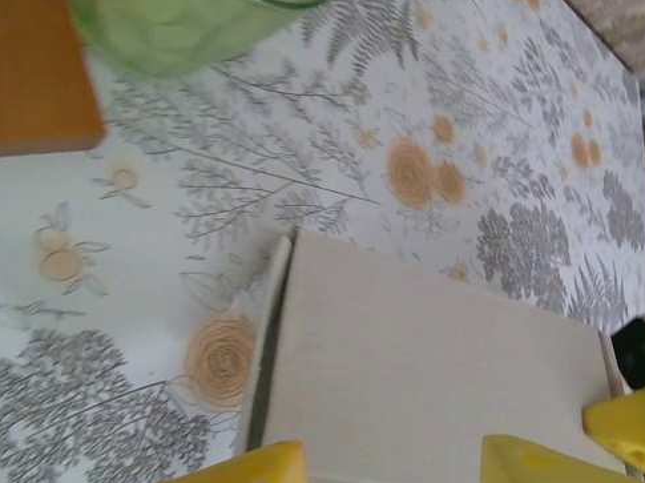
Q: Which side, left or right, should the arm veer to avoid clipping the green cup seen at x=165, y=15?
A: right
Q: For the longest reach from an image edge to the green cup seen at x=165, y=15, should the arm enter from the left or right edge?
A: right
